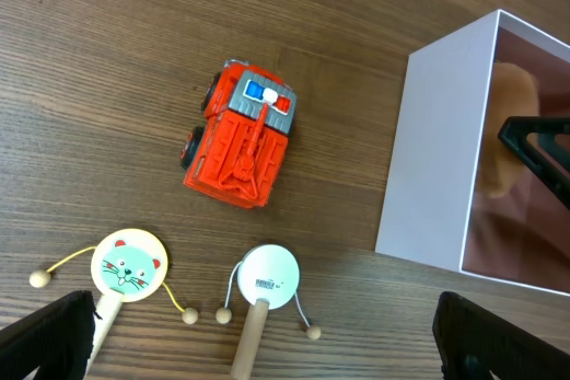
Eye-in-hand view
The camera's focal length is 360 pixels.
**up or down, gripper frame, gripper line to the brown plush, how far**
0.009 metres up

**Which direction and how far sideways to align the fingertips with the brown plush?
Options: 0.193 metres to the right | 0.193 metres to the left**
0.193 metres to the right

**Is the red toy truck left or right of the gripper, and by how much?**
0.019 metres to the left

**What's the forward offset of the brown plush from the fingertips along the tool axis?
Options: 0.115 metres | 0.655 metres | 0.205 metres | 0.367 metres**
0.205 metres

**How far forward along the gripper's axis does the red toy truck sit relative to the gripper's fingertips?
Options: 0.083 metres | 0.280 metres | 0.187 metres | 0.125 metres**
0.125 metres

